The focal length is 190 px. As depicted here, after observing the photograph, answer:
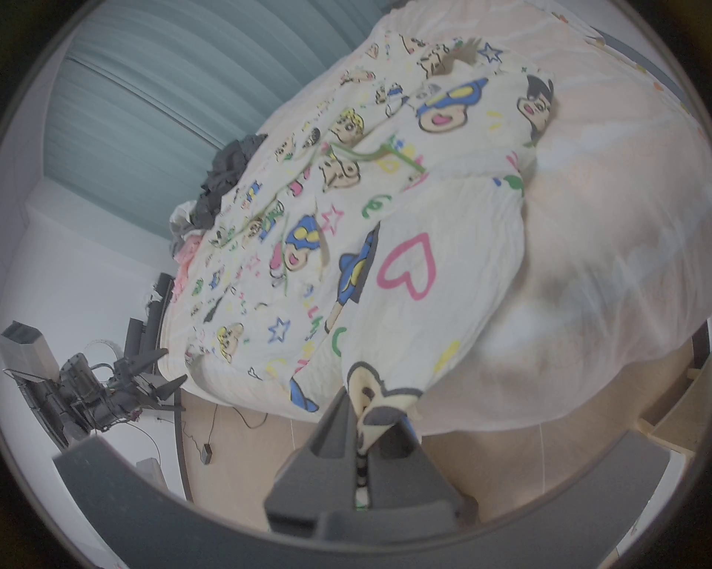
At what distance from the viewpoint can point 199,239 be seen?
60.4 cm

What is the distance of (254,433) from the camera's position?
0.726m

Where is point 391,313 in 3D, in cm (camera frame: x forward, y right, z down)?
(6.5, 1.2, 1.0)

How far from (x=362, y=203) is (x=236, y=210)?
360mm

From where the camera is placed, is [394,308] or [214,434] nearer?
[394,308]

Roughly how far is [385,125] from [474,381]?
0.213 metres

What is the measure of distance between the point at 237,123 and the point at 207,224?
4.155 ft

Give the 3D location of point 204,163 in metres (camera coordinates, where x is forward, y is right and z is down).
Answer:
(1.237, -1.330, -1.065)

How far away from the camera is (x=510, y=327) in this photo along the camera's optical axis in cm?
6.7

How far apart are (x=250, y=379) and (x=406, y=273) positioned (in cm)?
19.4

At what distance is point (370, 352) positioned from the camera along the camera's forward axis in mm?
68

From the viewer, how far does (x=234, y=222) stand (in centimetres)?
32.6

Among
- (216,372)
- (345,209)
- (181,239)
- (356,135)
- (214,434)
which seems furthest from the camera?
(214,434)

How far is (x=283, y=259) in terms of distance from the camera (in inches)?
6.23

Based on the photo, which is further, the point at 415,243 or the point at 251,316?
the point at 251,316

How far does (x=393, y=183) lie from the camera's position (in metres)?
0.112

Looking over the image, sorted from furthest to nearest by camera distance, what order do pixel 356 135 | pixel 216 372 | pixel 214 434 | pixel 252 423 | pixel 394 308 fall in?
pixel 214 434, pixel 252 423, pixel 216 372, pixel 356 135, pixel 394 308

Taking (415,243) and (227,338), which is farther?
(227,338)

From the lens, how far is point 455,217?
0.060 m

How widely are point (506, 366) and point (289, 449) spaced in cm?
88.6

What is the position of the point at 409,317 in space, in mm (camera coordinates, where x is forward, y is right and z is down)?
(63, 18, 11)

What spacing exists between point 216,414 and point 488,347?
5.307 ft

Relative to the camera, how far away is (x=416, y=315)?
0.062 m
